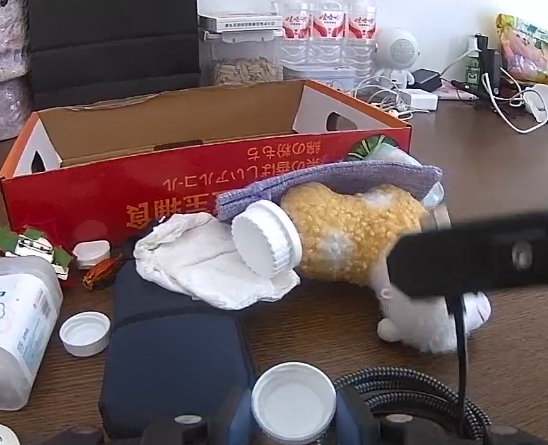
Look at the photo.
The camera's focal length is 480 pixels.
deeper of the navy pouch at (176, 354) and the red cardboard box at (202, 174) ... red cardboard box
the white bottle cap at (293, 402) vs the yellow-and-white plush toy at (362, 232) nearer ... white bottle cap
the spot at pixel (203, 114) observed depth (cm) ... 55.1
larger camera distance the white cloth at (208, 264) or the spot at pixel (205, 57) ... spot at pixel (205, 57)
the white-capped bottle at (266, 238) camera range (cm) ... 23.6
the spot at pixel (382, 333) distance from lens (cm) ... 25.1
